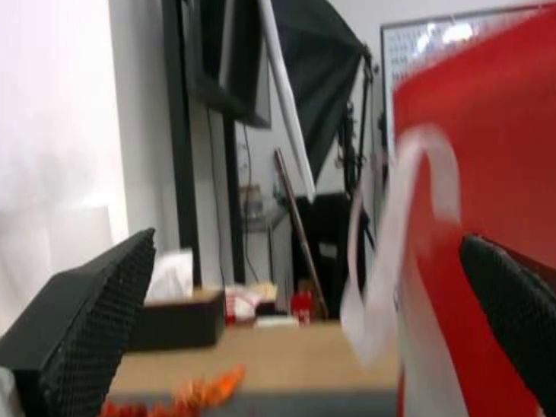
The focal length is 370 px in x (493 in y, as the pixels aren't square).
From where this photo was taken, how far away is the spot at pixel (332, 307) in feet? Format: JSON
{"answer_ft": 9}

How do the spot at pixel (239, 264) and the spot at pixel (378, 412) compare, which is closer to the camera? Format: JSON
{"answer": "spot at pixel (378, 412)"}

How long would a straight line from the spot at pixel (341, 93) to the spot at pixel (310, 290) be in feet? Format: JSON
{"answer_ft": 6}

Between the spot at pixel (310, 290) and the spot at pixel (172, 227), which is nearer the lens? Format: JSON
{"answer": "spot at pixel (172, 227)"}

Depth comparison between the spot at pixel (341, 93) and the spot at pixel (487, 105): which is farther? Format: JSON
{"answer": "spot at pixel (341, 93)"}

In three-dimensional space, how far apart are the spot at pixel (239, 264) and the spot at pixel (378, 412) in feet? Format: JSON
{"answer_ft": 3}

